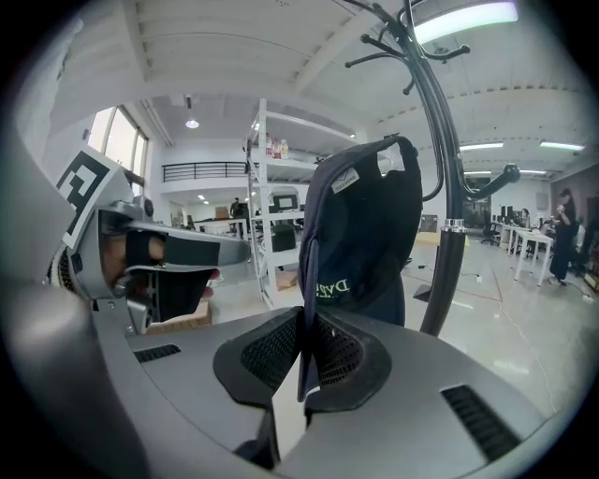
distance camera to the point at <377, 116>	6.8 ft
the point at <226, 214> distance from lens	6.7 ft
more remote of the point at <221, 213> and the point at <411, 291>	the point at <221, 213>
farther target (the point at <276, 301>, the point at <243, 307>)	the point at <243, 307>
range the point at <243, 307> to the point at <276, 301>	2.2 ft
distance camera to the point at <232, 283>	5.1 ft
